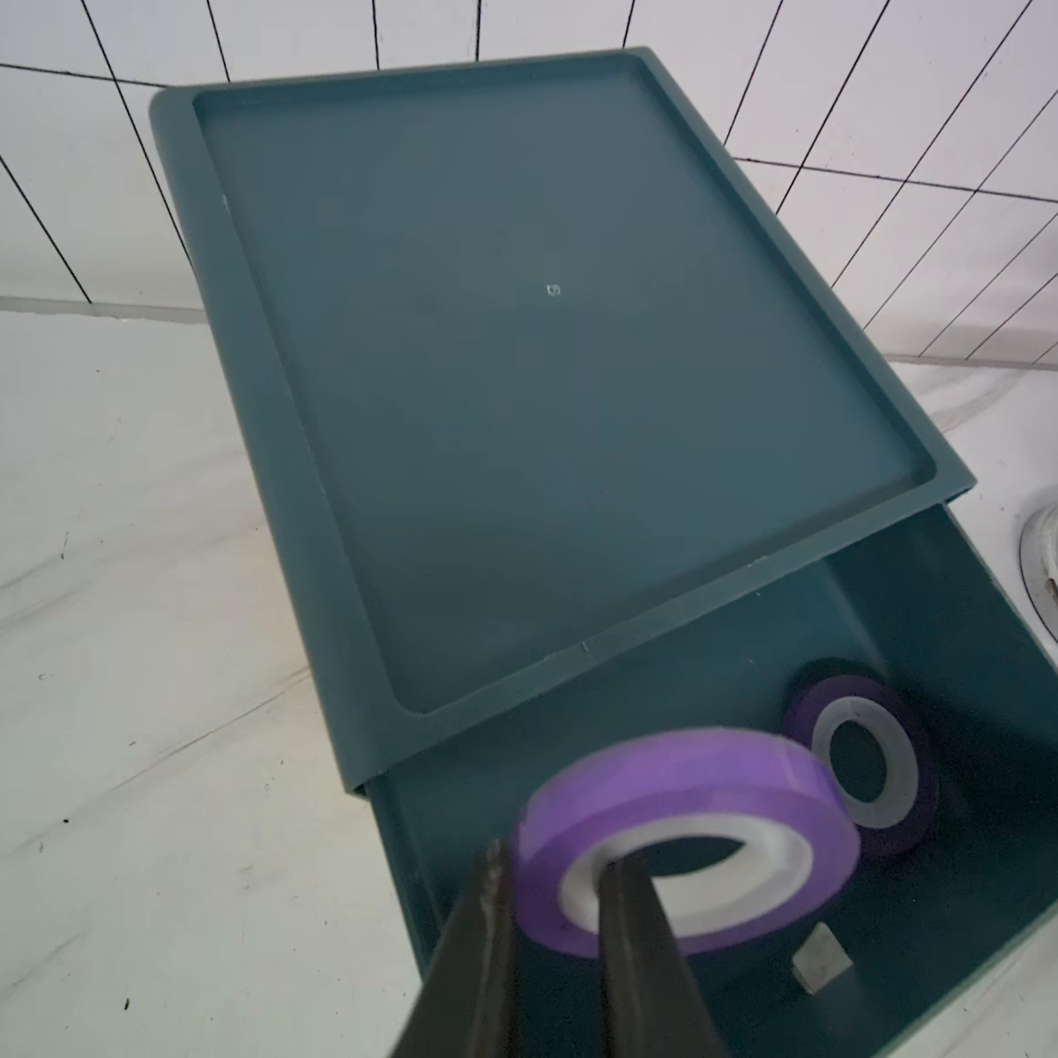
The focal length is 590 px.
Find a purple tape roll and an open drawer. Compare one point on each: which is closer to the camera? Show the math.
Purple tape roll: pixel (675, 779), depth ≈ 7.8 cm
Open drawer: pixel (1024, 676), depth ≈ 17.6 cm
Comparison: 7.8 < 17.6
Closer: purple tape roll
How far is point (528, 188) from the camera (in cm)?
19.2
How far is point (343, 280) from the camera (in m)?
0.164
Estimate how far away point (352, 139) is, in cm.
18.7
